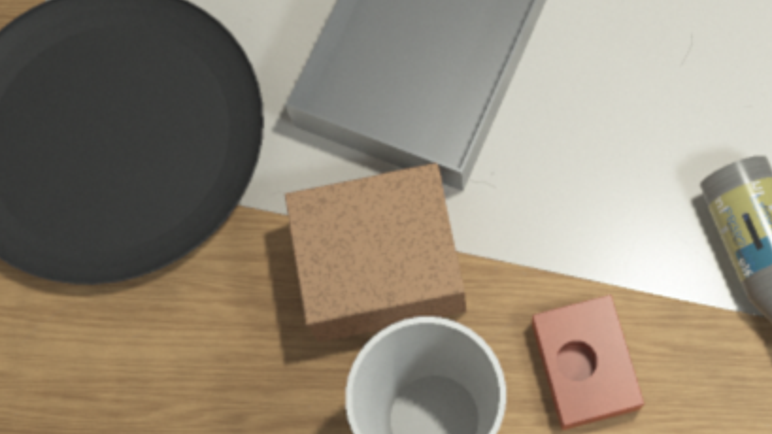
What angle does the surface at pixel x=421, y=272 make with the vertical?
Approximately 90 degrees

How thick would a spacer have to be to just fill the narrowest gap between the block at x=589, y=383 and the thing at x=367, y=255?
Approximately 4 centimetres

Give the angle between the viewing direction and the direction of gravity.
Approximately 18 degrees

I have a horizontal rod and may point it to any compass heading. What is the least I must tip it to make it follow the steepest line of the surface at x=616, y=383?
Approximately 0 degrees

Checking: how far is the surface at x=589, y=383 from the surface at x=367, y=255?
Approximately 15 centimetres

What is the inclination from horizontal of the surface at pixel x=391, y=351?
Approximately 82 degrees

